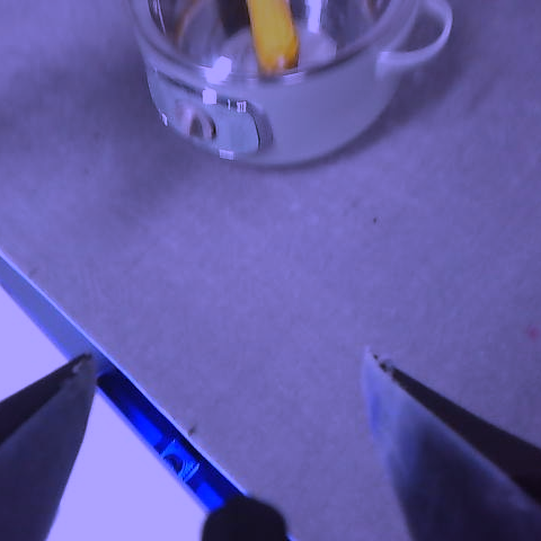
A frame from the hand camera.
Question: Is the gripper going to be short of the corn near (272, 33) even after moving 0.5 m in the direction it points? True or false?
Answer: false

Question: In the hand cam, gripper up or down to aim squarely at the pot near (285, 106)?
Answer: Head up to aim at the pot near (285, 106).

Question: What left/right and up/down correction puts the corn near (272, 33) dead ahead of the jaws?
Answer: 0.031 m right and 0.103 m up, then it's aligned.

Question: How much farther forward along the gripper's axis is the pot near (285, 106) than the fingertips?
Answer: It's 0.297 m.

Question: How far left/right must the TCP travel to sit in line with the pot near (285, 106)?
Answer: It comes to 0.038 m right.

